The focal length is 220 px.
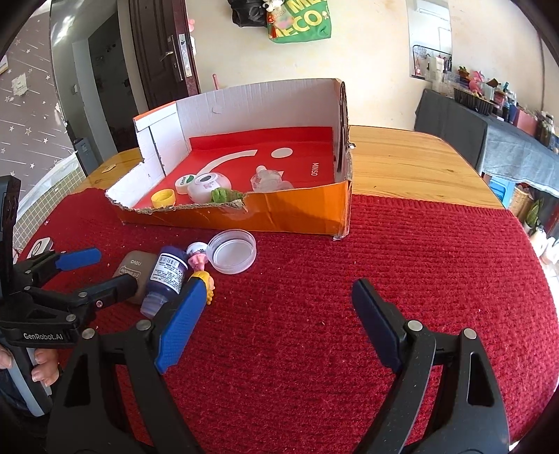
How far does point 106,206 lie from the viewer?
0.281 m

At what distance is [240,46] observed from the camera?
0.955 m

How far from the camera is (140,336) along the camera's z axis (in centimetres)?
5.8

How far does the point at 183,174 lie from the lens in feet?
0.999

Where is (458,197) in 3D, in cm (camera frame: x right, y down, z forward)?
(23.2, -3.2, 20.3)

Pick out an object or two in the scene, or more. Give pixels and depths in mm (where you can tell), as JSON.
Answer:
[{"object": "grey eye-shadow case", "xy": [135, 271], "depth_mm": 150}, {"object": "wooden table", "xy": [412, 161], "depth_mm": 278}, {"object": "torn orange cardboard box", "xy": [300, 209], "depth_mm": 152}, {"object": "red knitted mat", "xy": [419, 262], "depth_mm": 144}, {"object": "clear round lid", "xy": [232, 255]}, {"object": "purple bottle", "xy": [167, 276], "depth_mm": 138}]

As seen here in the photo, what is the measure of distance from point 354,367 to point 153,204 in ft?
0.833

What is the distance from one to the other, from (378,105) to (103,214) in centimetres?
136.8

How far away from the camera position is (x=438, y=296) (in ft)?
0.390

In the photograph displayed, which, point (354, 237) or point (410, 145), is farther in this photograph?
point (410, 145)

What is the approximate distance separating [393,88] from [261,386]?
1397 millimetres

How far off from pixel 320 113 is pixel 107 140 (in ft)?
9.176

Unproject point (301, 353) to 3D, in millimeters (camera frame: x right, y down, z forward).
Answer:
(14, 78, 111)

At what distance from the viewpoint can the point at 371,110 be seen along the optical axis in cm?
108.7

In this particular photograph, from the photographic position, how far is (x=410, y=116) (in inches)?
40.25

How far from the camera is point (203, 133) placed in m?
0.346

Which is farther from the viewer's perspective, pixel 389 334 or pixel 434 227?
pixel 434 227

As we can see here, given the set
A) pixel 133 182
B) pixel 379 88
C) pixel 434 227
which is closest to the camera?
pixel 434 227
